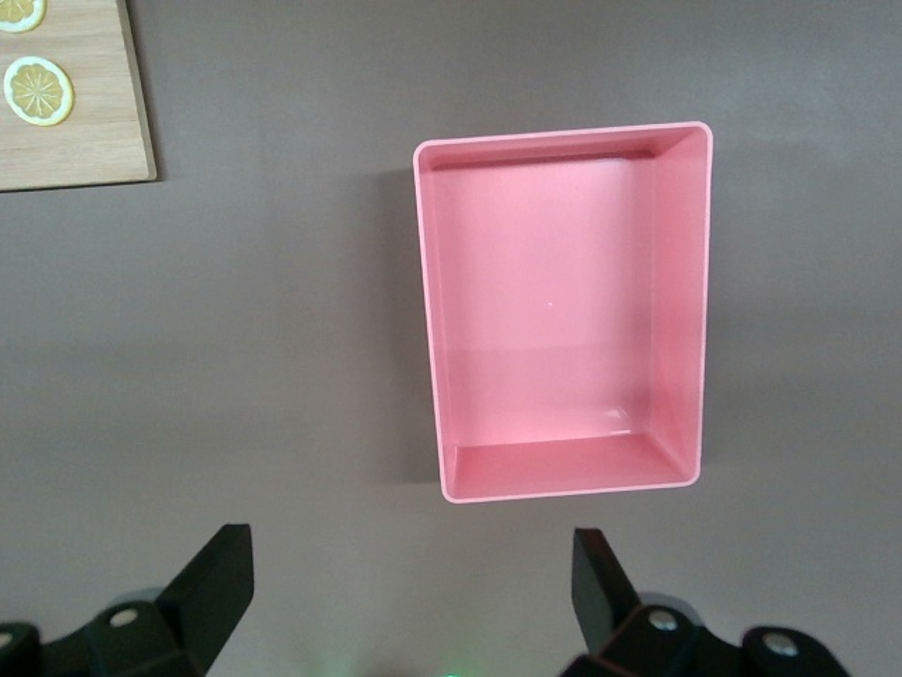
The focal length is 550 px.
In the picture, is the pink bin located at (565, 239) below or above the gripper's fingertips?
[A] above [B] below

[A]

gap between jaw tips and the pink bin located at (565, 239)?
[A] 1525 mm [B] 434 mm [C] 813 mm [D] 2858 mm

[B]

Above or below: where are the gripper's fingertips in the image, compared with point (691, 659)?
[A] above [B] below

[A]

